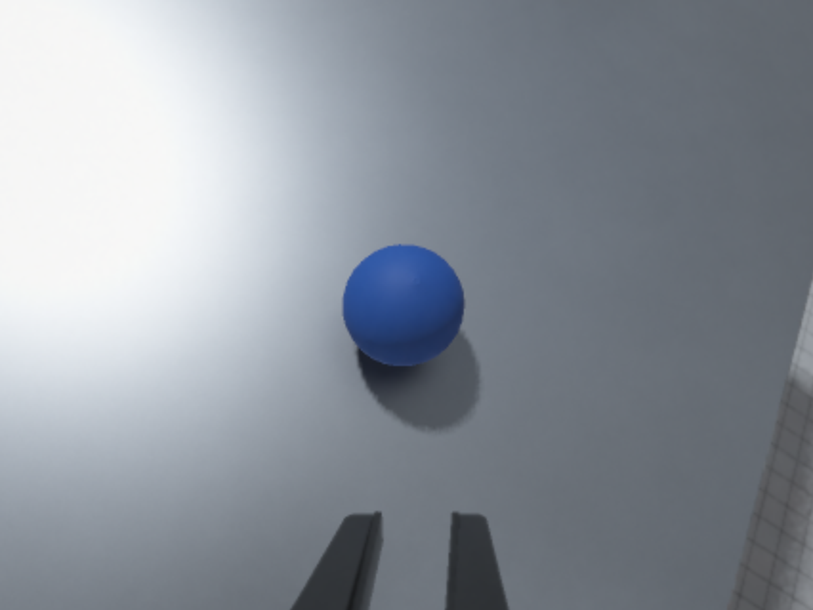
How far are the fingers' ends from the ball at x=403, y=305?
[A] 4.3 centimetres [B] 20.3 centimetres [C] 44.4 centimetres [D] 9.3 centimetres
D
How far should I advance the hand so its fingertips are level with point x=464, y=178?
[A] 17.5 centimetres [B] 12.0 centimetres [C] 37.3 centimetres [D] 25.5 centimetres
A
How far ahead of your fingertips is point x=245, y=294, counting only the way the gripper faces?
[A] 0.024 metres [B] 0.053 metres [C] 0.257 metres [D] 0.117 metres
D
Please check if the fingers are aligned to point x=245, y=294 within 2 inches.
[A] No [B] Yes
A
